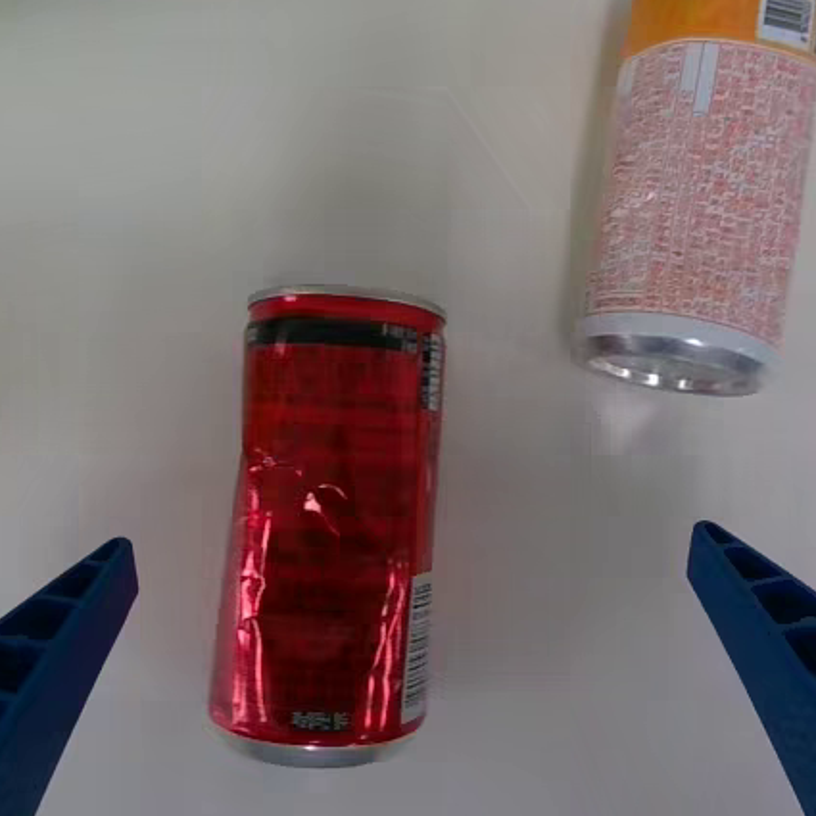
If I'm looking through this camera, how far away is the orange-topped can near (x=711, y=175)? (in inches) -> 7.6 inches
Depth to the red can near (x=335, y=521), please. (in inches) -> 6.5 inches
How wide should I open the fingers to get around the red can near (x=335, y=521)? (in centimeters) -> 4.6 centimeters
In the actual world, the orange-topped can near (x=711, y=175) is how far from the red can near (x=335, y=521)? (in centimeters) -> 12.7 centimeters
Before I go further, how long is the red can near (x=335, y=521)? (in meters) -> 0.102 meters
